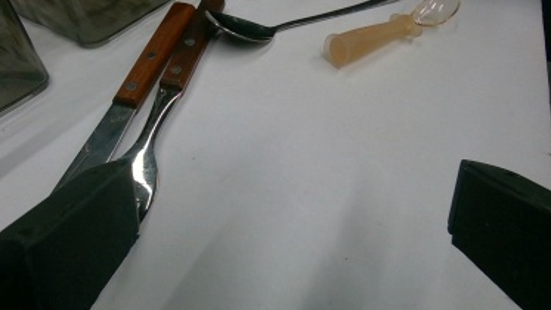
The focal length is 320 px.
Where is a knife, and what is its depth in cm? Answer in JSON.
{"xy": [95, 152], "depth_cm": 14.5}
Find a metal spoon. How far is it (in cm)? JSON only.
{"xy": [250, 31], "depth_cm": 20.9}
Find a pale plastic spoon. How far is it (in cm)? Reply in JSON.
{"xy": [350, 45], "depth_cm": 19.9}
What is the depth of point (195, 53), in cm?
18.8
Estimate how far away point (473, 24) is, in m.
0.26
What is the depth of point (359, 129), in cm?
17.7
